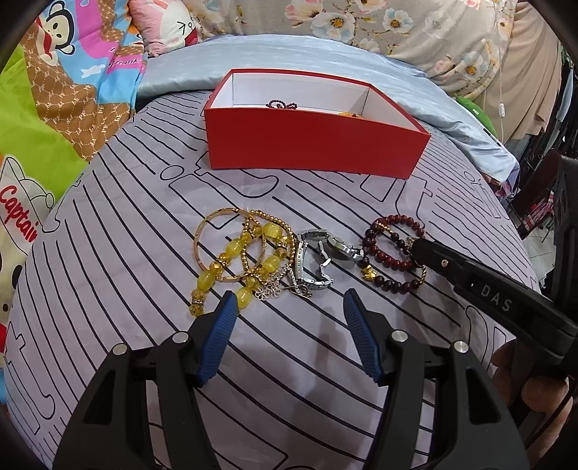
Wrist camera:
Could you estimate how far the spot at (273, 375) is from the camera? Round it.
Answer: Approx. 4 in
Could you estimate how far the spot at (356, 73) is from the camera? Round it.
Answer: Approx. 18 in
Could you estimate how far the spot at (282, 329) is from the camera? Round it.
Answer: Approx. 5 in
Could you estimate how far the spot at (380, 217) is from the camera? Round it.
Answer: Approx. 8 in
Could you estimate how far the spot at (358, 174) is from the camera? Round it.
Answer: Approx. 9 in
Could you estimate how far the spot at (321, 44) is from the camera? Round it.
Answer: Approx. 29 in
